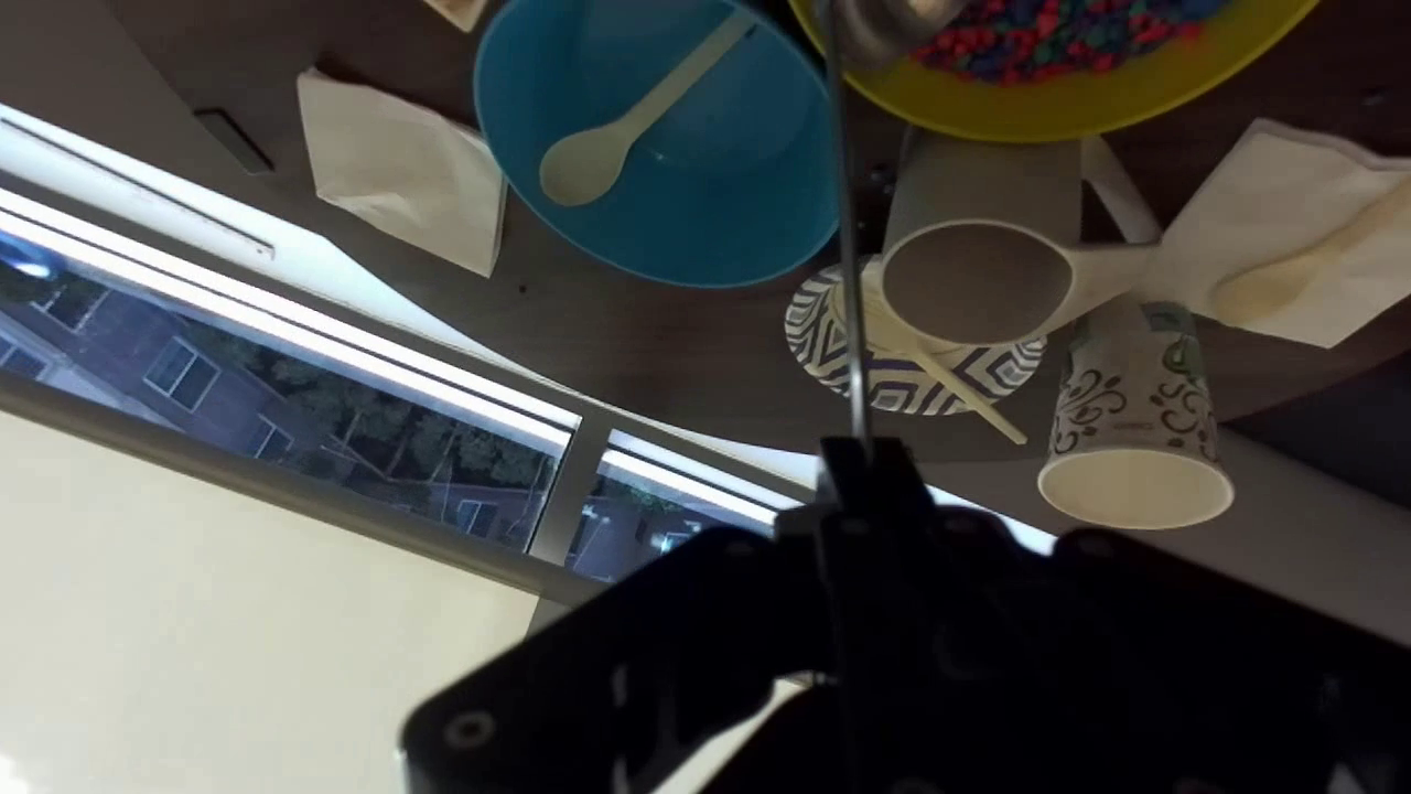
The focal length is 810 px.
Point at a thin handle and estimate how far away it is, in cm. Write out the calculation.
Pixel: (933, 367)
Opposite edges: (913, 351), (1027, 442)
Apparent size = √((1027 − 913)² + (442 − 351)²) = 146 px
Actual size ≈ 9.2 cm
Depth = focal length × actual size / apparent size = 810 × 9.2 / 146 = 51.0 cm
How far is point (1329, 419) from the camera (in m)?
1.263
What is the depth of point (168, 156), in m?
0.902
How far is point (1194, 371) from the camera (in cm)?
41.0
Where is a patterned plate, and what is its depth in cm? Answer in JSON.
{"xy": [997, 367], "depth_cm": 49.7}
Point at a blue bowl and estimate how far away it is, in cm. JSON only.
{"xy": [712, 216], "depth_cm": 43.8}
